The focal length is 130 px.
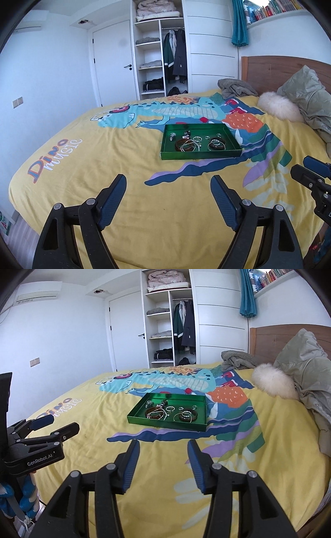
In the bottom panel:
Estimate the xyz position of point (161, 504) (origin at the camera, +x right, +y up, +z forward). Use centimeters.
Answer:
(-0.4, -21.0, 21.9)

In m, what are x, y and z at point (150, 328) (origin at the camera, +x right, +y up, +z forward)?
(-0.199, 1.254, 1.702)

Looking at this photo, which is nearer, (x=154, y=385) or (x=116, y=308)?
(x=154, y=385)

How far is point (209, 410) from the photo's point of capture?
50.4 centimetres

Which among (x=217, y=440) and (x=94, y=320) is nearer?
(x=217, y=440)

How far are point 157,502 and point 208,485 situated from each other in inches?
9.04

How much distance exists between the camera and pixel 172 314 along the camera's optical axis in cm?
142.9

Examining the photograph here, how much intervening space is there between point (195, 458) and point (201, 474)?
0.017 meters

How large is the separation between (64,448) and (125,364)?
8.177ft

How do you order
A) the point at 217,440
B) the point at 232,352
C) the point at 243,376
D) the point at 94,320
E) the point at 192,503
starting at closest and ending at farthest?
1. the point at 192,503
2. the point at 217,440
3. the point at 243,376
4. the point at 232,352
5. the point at 94,320

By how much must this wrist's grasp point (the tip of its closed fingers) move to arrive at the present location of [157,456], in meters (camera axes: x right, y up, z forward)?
(-0.020, -0.103, 0.217)

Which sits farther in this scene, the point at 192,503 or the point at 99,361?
the point at 99,361

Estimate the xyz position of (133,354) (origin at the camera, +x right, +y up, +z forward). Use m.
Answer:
(-0.603, 1.097, 2.372)

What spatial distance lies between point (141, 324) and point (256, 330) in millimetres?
1959

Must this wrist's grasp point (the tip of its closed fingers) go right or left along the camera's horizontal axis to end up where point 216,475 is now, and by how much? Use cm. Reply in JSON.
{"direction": "right", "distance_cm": 3.3}

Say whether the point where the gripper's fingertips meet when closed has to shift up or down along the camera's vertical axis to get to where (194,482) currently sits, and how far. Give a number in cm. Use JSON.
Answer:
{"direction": "down", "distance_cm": 13.9}

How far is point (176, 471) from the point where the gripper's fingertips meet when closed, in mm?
209

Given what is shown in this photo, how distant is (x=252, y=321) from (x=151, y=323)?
1.492 metres

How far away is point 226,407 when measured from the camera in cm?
48.8

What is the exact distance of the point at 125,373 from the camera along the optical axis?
1.296 m

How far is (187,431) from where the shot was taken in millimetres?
428

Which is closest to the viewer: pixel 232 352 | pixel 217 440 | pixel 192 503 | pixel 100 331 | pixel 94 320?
pixel 192 503

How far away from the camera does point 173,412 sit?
0.542 metres

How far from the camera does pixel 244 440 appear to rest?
12.46 inches

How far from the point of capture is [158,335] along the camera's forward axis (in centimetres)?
171.4

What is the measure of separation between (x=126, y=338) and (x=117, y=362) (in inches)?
22.50

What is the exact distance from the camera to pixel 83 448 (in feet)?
1.228
